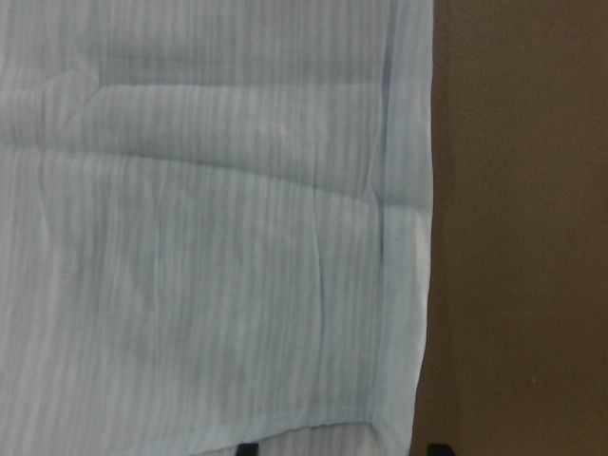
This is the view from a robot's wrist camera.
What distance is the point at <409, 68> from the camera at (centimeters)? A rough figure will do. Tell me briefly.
Along the camera's viewing axis, the point at <409, 68> is 17 cm out.
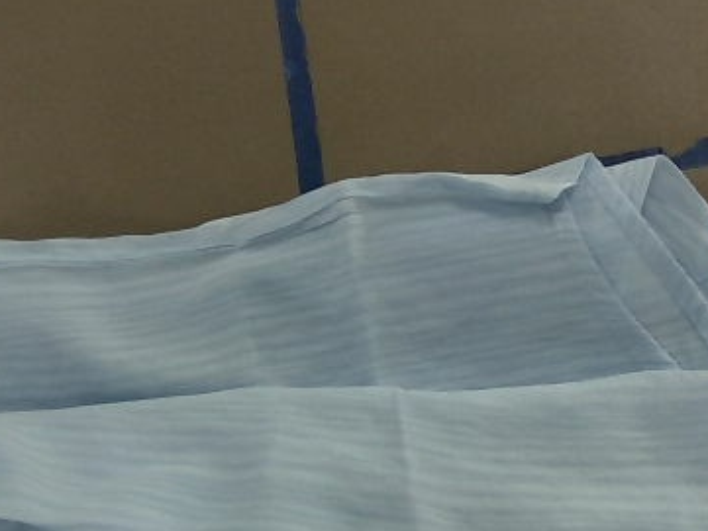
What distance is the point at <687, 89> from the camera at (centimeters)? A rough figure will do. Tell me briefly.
Along the camera's viewing axis, the point at <687, 89> is 31 cm out.
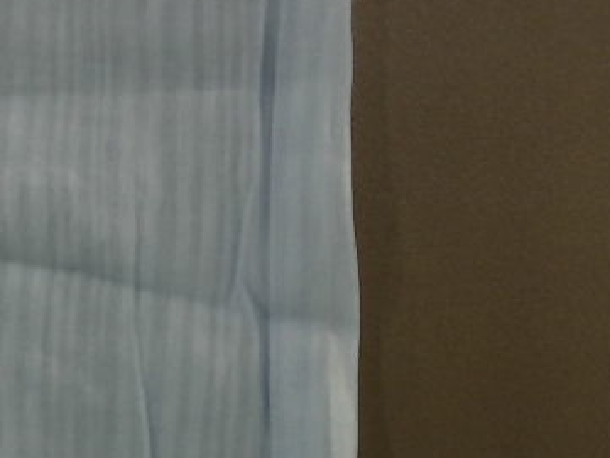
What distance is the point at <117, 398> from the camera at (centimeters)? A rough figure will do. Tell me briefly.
Along the camera's viewing axis, the point at <117, 398> is 15 cm out.
